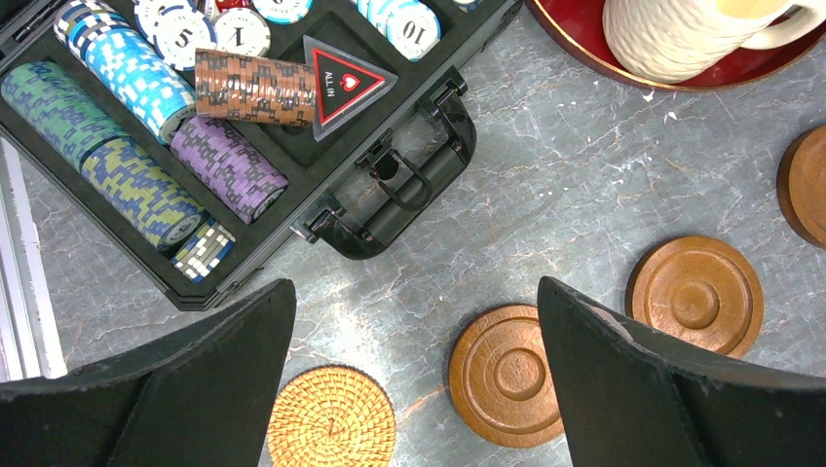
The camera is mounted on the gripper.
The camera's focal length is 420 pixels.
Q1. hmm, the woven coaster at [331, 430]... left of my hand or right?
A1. left

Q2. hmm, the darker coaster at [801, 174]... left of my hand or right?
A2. right

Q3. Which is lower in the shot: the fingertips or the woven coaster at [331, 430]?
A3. the woven coaster at [331, 430]

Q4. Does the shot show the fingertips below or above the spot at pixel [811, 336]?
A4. above

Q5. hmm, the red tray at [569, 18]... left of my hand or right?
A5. right

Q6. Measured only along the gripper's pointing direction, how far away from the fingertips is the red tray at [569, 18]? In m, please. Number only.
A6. 0.272

